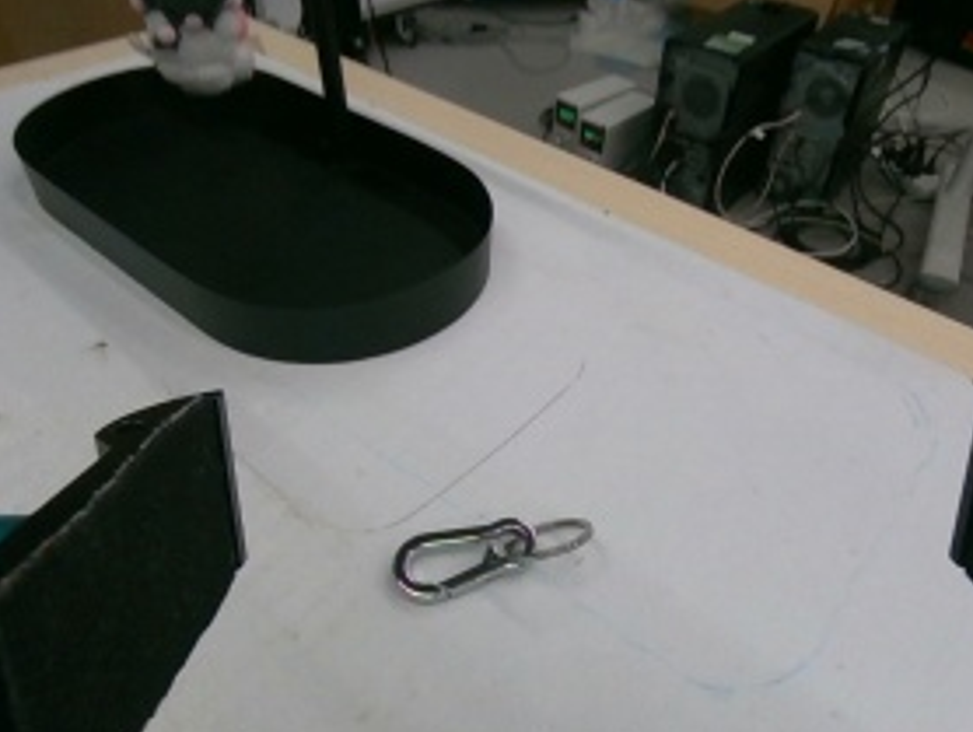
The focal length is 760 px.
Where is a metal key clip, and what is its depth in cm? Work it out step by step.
Location: (512, 537)
Edges: (396, 579), (578, 519)
Apparent size = √((578 − 396)² + (579 − 519)²) = 192 px
Physical size ≈ 6.7 cm
Depth = focal length × physical size ÷ apparent size = 760 × 6.7 ÷ 192 = 26.5 cm
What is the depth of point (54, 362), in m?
0.323
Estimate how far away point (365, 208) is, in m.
0.420
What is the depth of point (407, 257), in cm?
38.6
